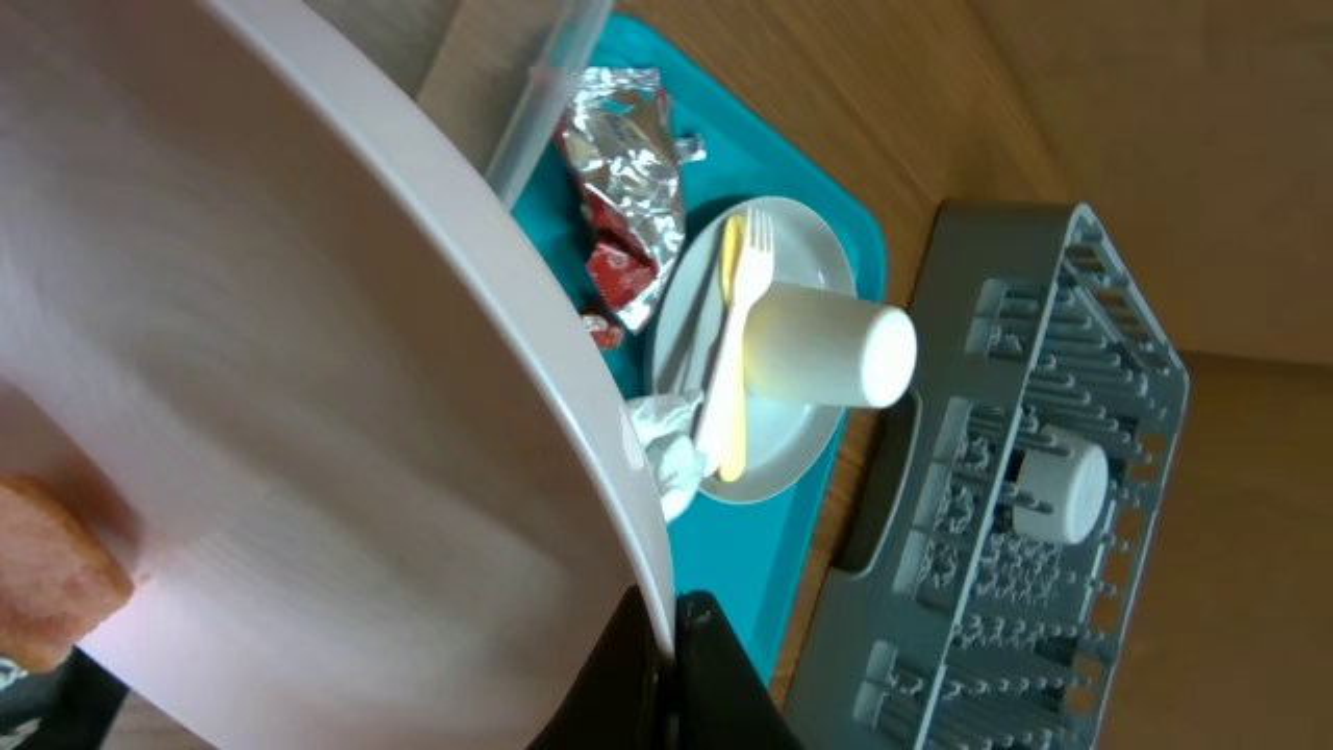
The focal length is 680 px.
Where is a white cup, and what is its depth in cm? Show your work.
Pixel: (830, 342)
Edges: (744, 335), (913, 363)
Apparent size = sqrt((913 - 744)^2 + (363 - 335)^2) = 171 px
Physical size: about 9.8 cm
Depth = focal length * physical size / apparent size = 680 * 9.8 / 171 = 39.0 cm
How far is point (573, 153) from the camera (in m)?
0.277
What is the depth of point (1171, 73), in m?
0.542
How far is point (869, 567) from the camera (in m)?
0.516
